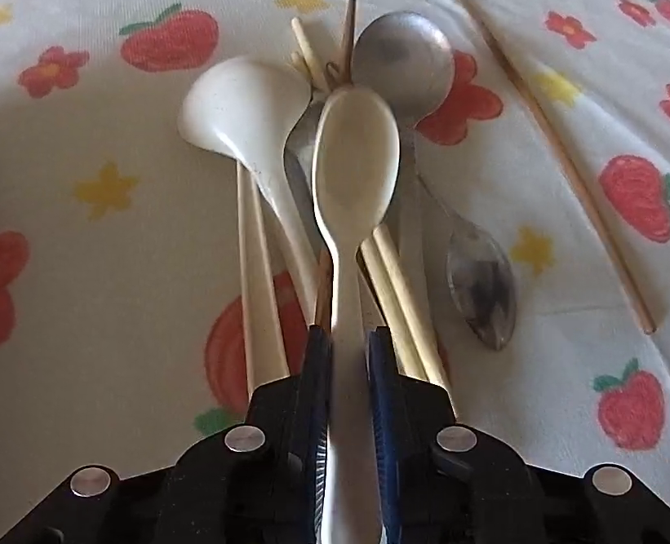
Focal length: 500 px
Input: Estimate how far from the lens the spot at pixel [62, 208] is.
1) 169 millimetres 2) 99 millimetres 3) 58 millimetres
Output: 1
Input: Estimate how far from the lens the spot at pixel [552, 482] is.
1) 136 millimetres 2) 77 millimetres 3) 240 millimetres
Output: 2
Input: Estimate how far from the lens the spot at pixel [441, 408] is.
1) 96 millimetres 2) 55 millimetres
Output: 1
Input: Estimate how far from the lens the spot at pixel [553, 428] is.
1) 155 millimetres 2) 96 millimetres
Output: 1
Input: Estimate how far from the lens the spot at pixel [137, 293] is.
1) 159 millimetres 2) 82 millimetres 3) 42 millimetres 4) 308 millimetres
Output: 1
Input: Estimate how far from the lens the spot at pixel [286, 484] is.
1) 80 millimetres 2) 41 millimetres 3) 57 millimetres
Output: 1
